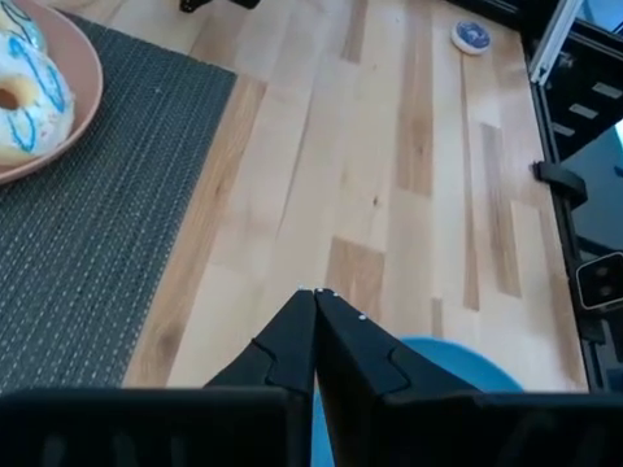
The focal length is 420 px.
**Question:** What is the true 3D distance from the spot at [562, 267] to the spot at [421, 326]? (Unit: centimeters)
**Answer:** 18.0

**Question:** Tell me how far into the scene the spot at [562, 267] sits, measured from the camera. (Unit: centimeters)
**Answer:** 41.2

**Question:** how about the spot at [296, 279], is it farther than 50 cm from the camera
**Answer:** No.

**Question:** Less than 10 cm from the camera: is that where the spot at [528, 348] is?
**Answer:** No.

**Question:** Which is farther out, the spot at [579, 78] or the spot at [421, 326]?
**Answer:** spot at [579, 78]

**Question:** How far off is the spot at [91, 143] from whoever took this picture? (Unit: centimeters)
**Answer:** 30.3

**Question:** Estimate depth: the spot at [268, 212]. (Unit: centimeters)
**Answer:** 32.7

